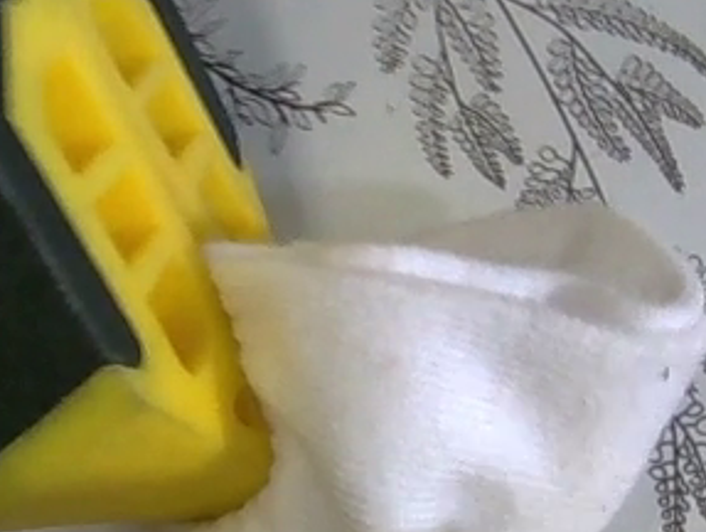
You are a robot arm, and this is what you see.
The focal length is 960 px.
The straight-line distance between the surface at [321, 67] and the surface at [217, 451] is 0.068 m.
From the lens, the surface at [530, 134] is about 0.129 m away.
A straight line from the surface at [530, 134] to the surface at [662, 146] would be 0.017 m long.
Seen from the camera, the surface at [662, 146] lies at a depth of 0.121 m.
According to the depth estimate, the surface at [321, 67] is 0.144 m from the camera.
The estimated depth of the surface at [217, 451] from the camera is 0.097 m.
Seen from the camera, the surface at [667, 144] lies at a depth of 0.121 m.
